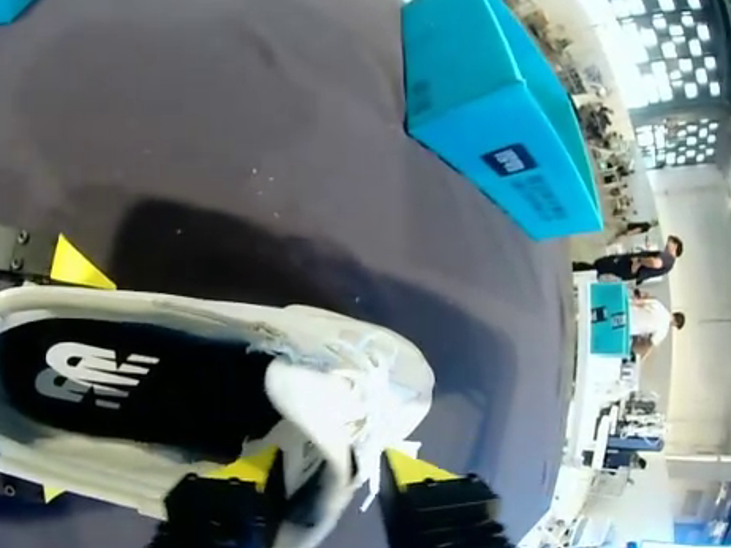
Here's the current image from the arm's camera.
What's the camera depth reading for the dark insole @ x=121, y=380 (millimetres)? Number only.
114

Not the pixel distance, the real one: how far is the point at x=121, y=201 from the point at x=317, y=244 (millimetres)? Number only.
141

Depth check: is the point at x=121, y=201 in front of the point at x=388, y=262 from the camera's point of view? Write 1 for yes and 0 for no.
1

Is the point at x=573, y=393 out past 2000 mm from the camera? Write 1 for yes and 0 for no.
0

